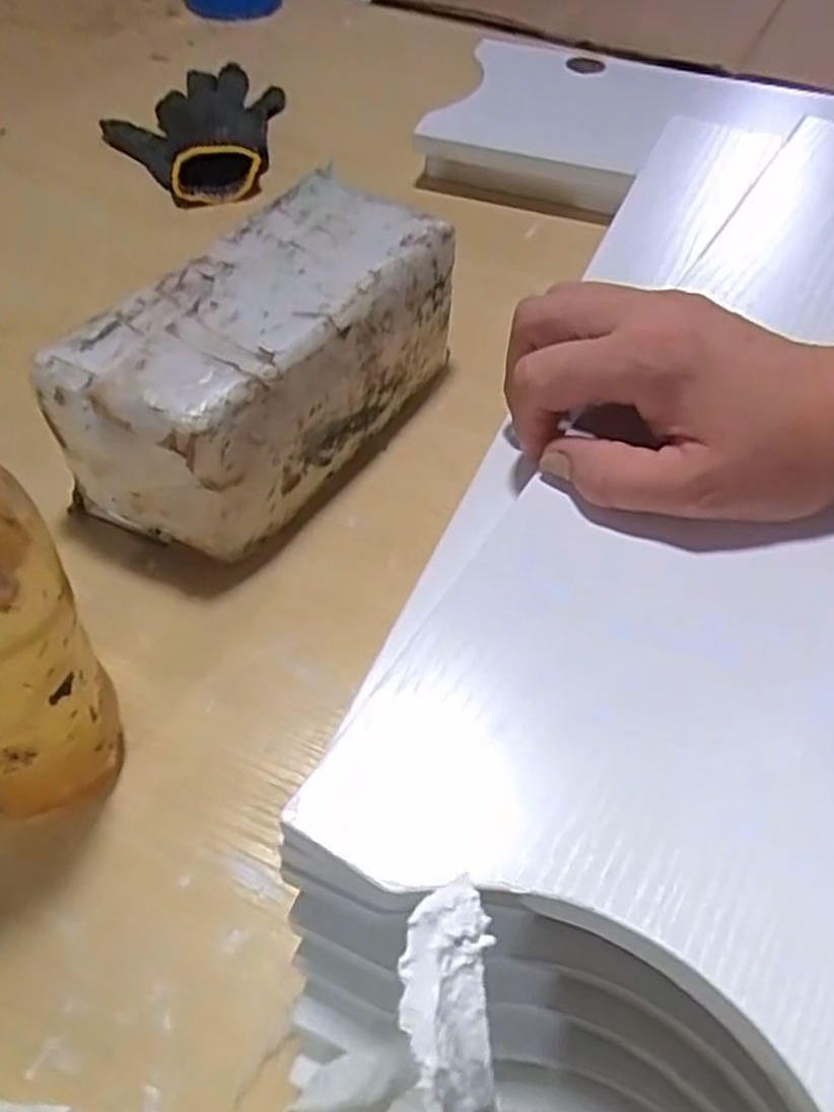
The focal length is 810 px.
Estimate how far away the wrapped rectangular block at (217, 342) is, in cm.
43.2
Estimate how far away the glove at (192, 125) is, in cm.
68.1
